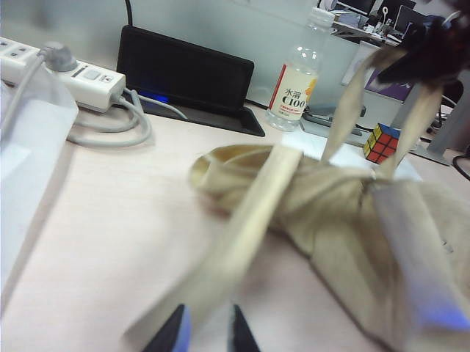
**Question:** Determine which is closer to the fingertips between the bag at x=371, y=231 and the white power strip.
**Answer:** the bag

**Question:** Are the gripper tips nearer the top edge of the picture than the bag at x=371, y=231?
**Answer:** no

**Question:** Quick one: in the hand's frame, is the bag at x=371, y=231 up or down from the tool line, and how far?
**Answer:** 4.4 inches down

